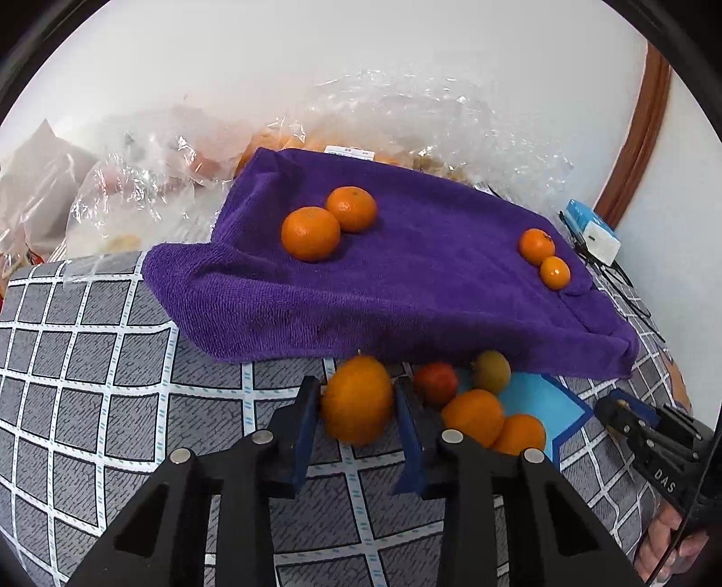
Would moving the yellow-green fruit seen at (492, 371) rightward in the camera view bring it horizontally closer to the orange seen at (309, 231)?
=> No
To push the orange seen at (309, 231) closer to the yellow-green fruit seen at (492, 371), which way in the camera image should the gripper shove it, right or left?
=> Right
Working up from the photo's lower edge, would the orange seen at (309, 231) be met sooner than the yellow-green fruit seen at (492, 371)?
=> No
